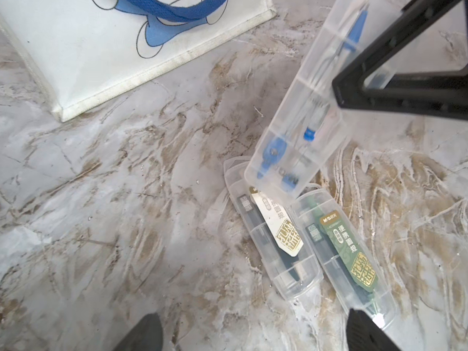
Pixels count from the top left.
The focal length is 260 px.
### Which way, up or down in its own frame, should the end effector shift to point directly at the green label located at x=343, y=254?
Down.

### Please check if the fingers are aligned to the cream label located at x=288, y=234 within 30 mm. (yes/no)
No.

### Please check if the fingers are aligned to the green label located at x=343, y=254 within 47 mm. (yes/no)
No.

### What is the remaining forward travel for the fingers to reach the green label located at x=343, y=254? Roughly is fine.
119 mm.

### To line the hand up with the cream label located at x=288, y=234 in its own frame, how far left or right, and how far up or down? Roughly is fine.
Right by 28 mm and down by 63 mm.

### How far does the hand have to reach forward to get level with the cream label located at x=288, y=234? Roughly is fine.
129 mm.

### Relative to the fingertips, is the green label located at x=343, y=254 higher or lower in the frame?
Higher.

